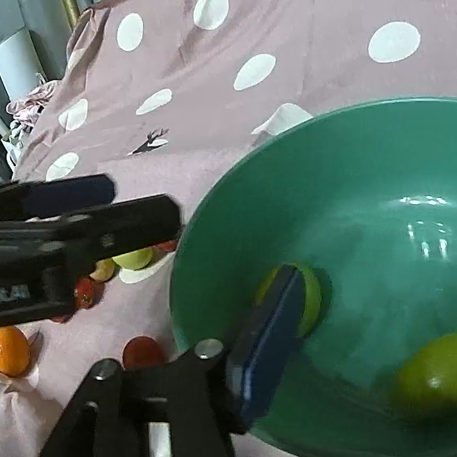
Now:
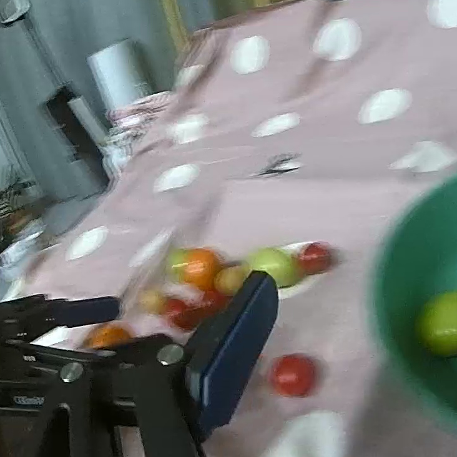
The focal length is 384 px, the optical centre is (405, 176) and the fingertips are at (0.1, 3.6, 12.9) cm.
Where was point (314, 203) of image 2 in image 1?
[171, 178]
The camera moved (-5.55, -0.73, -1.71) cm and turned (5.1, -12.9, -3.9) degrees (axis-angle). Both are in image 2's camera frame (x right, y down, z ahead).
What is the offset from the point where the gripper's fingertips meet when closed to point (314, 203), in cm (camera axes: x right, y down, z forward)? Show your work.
In image 1: (171, 178)
Lens distortion: too large to triangulate
Depth ≈ 37.4 cm
Right of the camera ≈ -9.1 cm
Down from the camera ≈ 2.6 cm
From the fingertips = (right, down, depth) − fingertips = (-9.1, 2.6, 37.4) − (0.1, 3.6, 12.9) = (-9.2, -1.0, 24.5) cm
Would closing now pinch that exact spot? no
